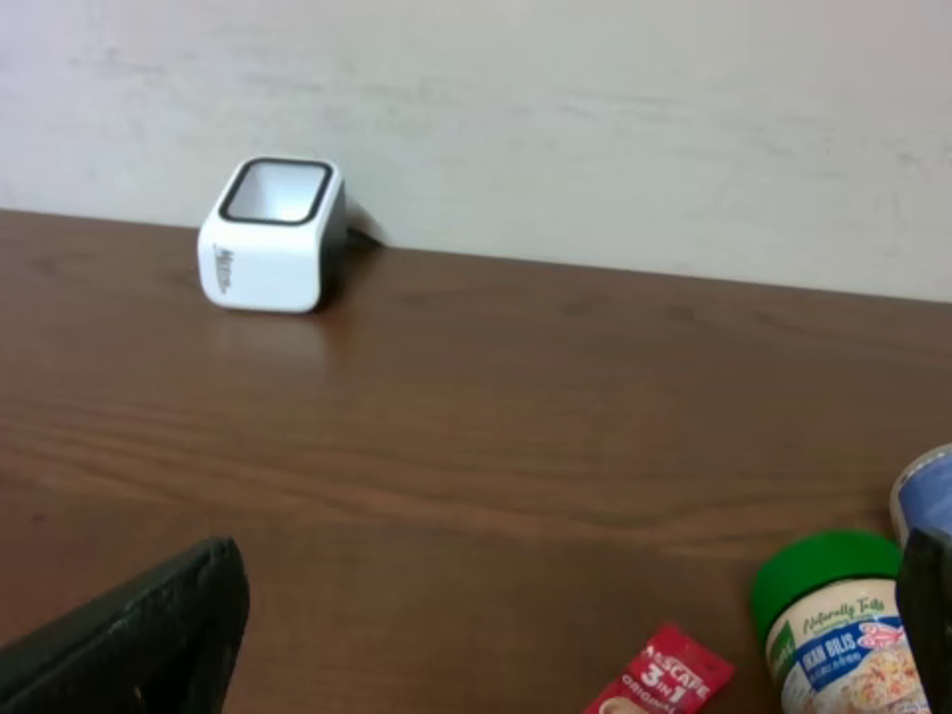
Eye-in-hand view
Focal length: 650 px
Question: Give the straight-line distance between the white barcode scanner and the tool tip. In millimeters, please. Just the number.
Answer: 440

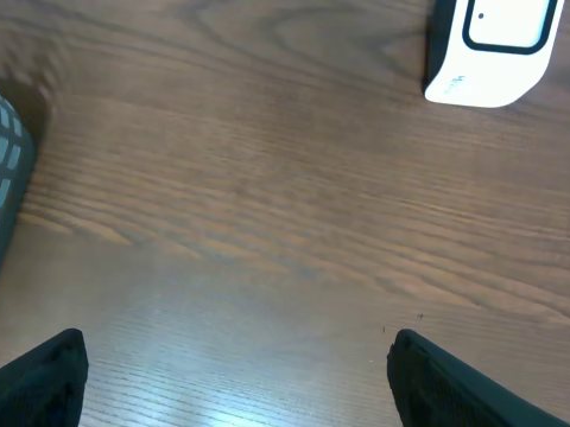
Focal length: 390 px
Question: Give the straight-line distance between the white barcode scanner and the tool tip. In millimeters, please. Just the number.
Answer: 372

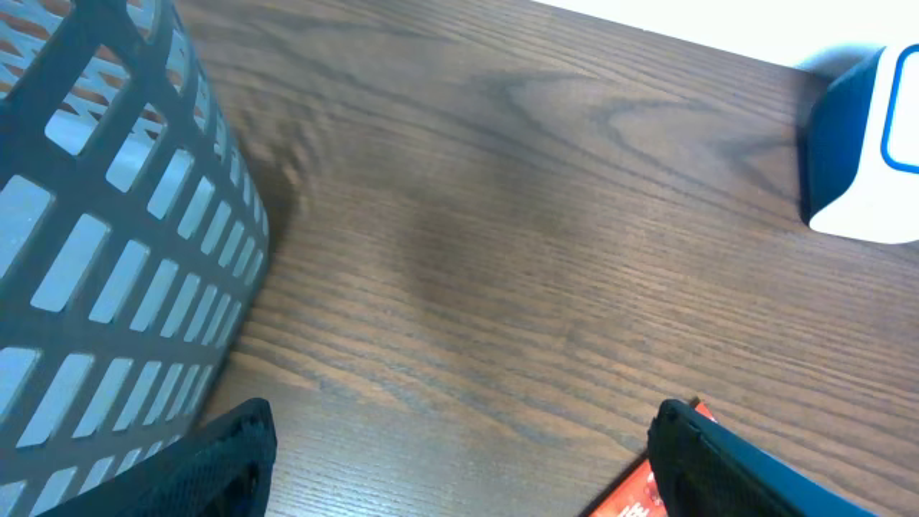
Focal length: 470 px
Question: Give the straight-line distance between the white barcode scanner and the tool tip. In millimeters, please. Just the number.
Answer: 366

